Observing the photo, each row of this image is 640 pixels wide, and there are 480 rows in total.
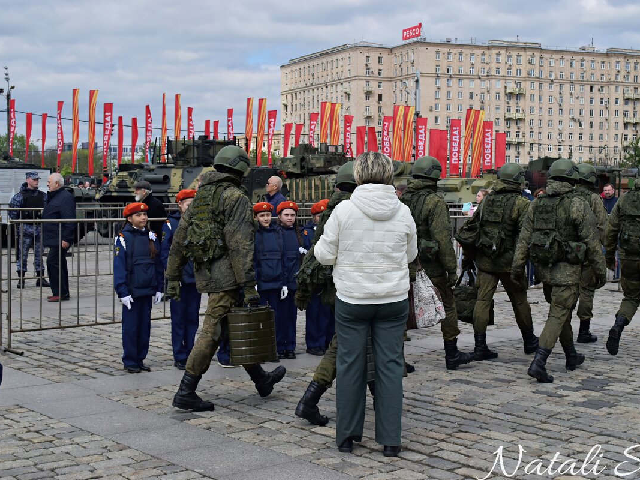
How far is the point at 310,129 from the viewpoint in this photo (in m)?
56.1

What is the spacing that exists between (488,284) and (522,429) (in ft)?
9.29

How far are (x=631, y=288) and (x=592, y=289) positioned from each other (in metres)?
0.62

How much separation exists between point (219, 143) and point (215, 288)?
955 inches

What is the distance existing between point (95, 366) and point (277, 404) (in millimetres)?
2467

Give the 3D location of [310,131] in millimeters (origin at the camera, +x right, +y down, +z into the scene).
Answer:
(-589, -6650, 55548)

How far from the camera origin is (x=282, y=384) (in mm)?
8100

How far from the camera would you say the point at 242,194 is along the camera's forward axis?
712 cm

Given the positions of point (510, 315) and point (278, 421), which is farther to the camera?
point (510, 315)

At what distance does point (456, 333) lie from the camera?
344 inches

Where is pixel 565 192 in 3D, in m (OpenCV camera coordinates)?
(2.28, -0.44, 8.36)

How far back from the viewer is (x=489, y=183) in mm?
28604

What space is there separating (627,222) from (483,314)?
1858mm

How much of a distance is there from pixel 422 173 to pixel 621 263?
267cm

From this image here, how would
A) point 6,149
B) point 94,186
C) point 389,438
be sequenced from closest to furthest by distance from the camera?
point 389,438
point 94,186
point 6,149

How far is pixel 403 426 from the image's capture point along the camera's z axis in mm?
6635

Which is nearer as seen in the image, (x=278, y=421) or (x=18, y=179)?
(x=278, y=421)

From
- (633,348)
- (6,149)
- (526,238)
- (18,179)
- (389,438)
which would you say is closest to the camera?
(389,438)

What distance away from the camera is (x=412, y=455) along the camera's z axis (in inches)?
233

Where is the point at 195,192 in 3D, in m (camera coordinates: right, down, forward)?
(-1.16, -0.44, 8.42)

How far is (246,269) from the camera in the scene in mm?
6920

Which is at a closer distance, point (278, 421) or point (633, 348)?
point (278, 421)

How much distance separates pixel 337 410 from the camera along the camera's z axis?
6022 millimetres
